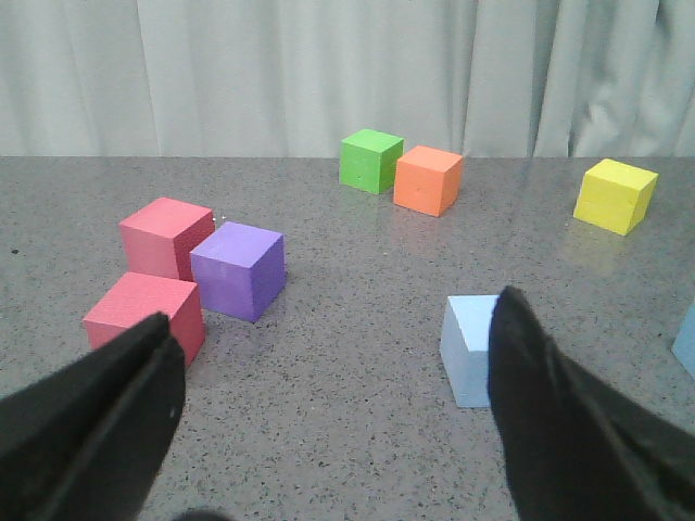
farther item, the spot at pixel x=200, y=198 vs the spot at pixel x=433, y=402 = the spot at pixel x=200, y=198
distance camera to the spot at pixel x=118, y=392 = 3.3 in
distance from the spot at pixel x=275, y=198 to the spot at pixel x=118, y=392 = 23.5 in
the spot at pixel x=507, y=300 camera depth = 4.1 in
Distance (the spot at pixel x=289, y=332, the spot at pixel x=327, y=42) = 16.4 in
